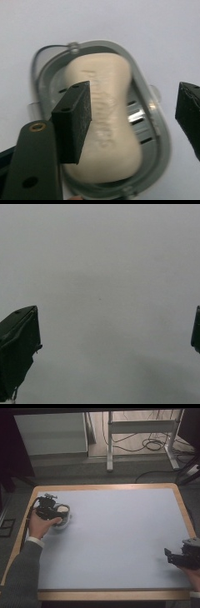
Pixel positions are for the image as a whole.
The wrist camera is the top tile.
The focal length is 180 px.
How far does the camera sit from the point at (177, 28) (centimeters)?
Approx. 21.7 cm
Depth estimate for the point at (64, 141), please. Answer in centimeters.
Approx. 7.7 cm
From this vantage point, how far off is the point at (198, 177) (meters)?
Approx. 0.158 m
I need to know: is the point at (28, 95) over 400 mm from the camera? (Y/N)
N
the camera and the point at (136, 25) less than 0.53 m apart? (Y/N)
Y
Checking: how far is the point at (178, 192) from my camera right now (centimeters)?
Approx. 15.4 cm
